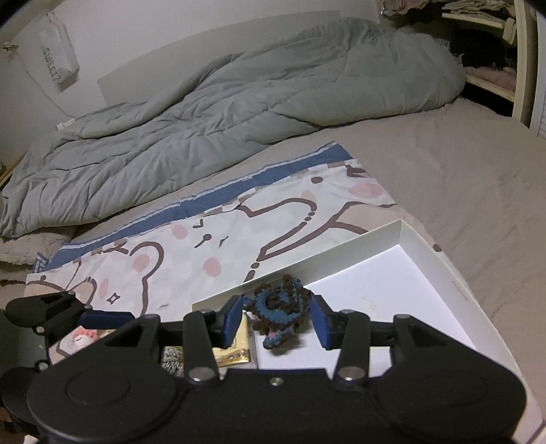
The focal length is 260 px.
The distance between the lens and the spot at pixel (286, 330) is 26 cm.
The camera is separated from the spot at pixel (270, 223) by 45 cm.
Comparing the spot at pixel (246, 360) with the spot at pixel (242, 240), the nearer to the camera is the spot at pixel (246, 360).
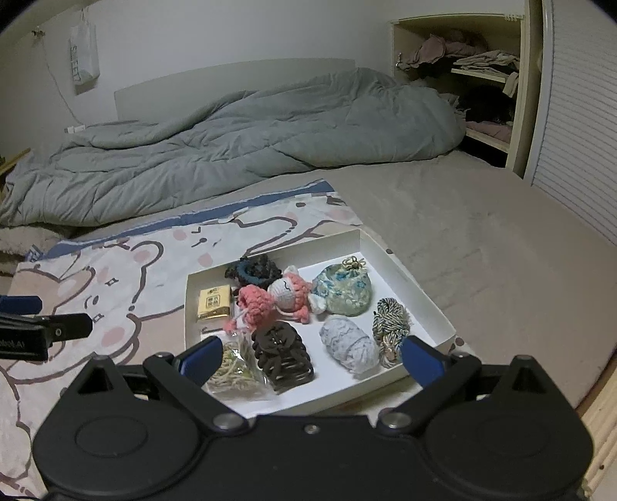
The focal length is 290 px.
The distance between the lens and the spot at pixel (303, 78) is 102 cm.
The camera is separated from the spot at pixel (219, 379) by 31 cm.
Comparing the spot at pixel (496, 291) with the spot at pixel (389, 46), the nearer to the camera is the spot at pixel (496, 291).
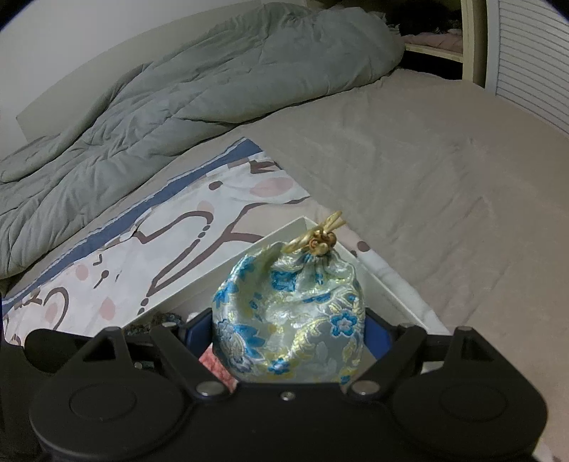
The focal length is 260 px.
The distance between the lens and the spot at pixel (282, 350) is 10 cm.
The camera is separated from the spot at pixel (301, 94) by 61 cm.
Comparing the spot at pixel (207, 225) with the spot at pixel (98, 152), the nearer to the camera is the spot at pixel (207, 225).
